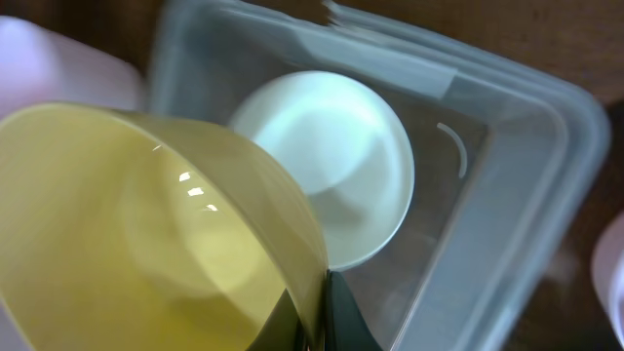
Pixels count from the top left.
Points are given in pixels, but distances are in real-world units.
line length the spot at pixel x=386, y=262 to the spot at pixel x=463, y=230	59mm.
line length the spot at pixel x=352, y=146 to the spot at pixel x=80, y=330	175mm.
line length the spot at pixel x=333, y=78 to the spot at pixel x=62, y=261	172mm.
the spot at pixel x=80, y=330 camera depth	123mm.
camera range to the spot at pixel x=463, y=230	217mm.
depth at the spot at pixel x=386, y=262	236mm.
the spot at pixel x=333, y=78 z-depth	209mm.
